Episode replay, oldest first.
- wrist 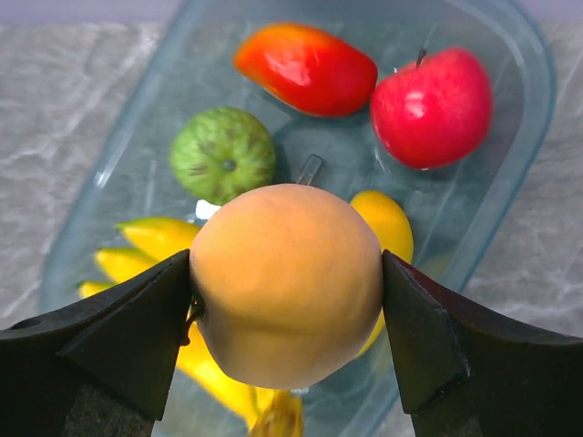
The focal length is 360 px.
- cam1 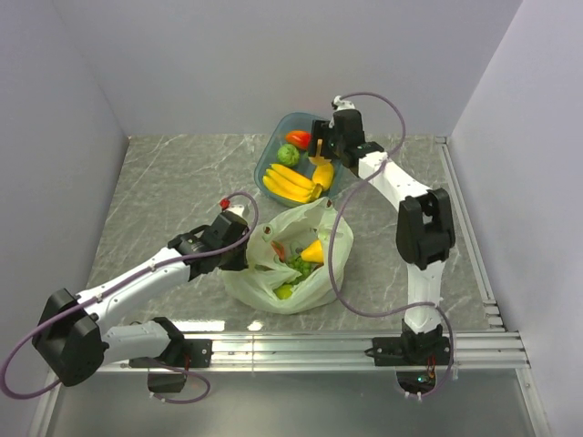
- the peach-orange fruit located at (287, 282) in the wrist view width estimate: 6.4 cm
